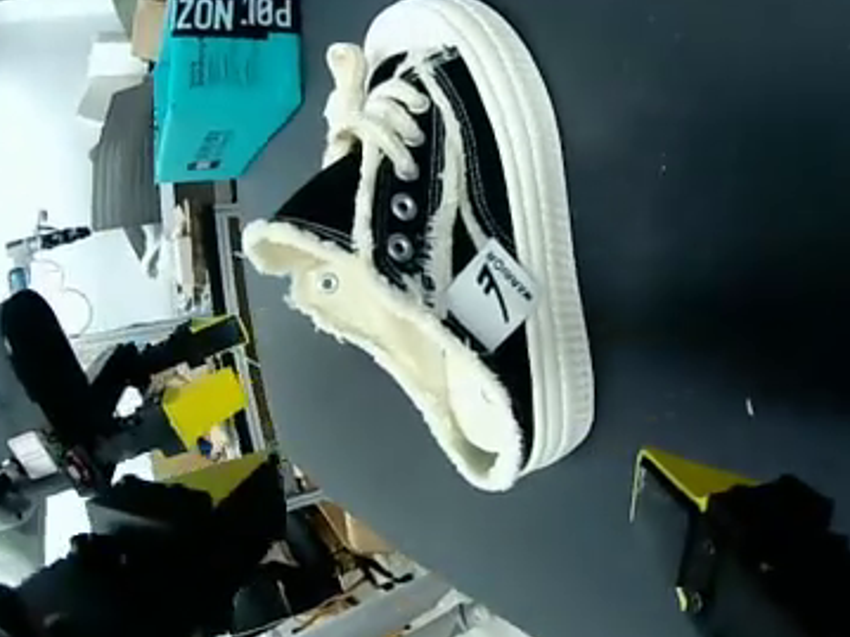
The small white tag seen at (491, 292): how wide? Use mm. 37
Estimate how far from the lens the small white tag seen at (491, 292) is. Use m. 0.209
